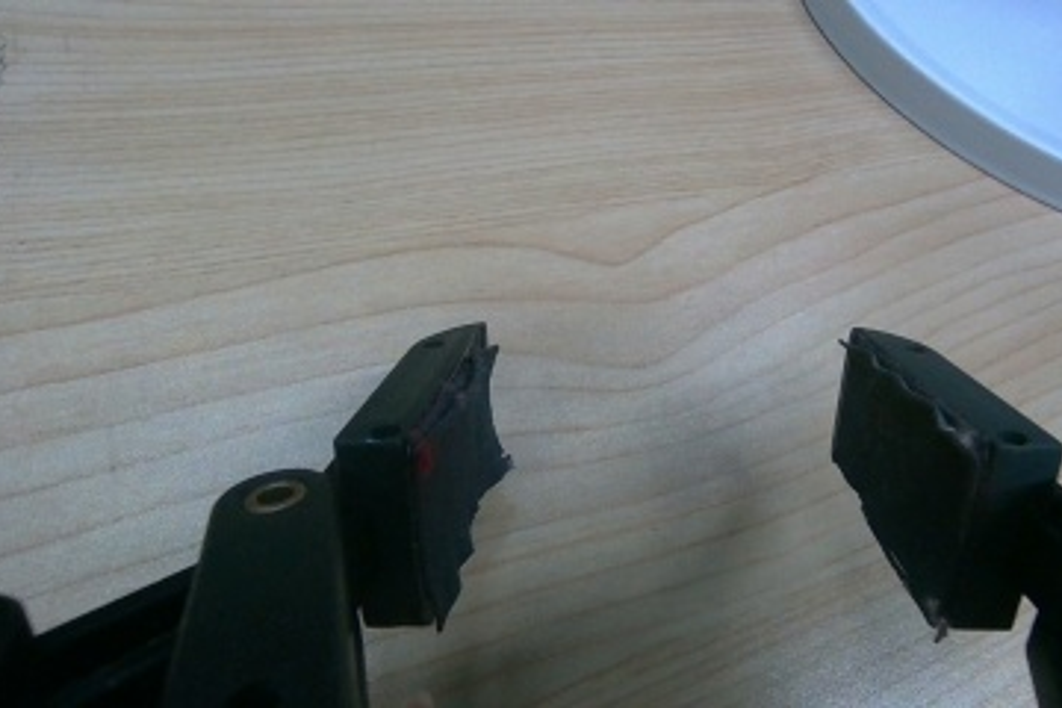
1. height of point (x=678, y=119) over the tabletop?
0.0 cm
